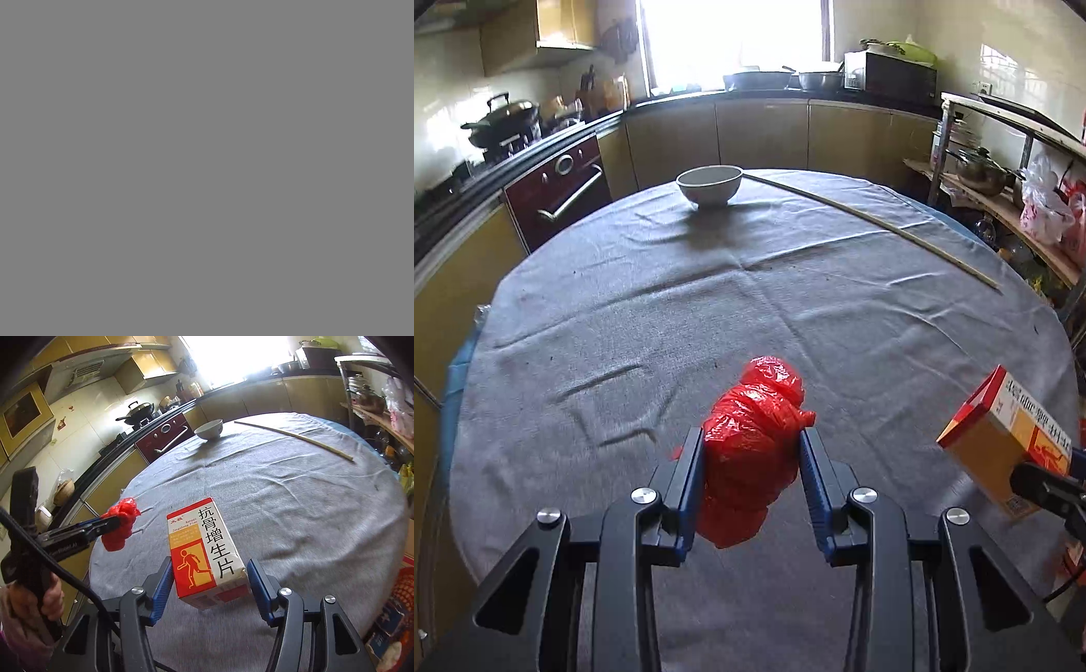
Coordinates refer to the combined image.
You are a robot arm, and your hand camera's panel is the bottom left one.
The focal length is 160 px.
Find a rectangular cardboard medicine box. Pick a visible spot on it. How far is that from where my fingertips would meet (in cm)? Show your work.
Where the fingertips would meet: at (211, 562), depth ≈ 12.9 cm
Rectangular cardboard medicine box: at (206, 555), depth ≈ 10.6 cm
Ahead = object depth - fingertip depth = 10.6 - 12.9 = -2.3 cm
Right of the fingertips ≈ -0.3 cm
Down from the fingertips ≈ -1.1 cm
Distance = √(ahead² + right² + down²) = √((-2.3)² + (-0.3)² + (-1.1)²) = 2.6 cm
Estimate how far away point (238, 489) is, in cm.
29.2
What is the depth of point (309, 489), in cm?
21.6
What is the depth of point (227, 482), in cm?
32.2
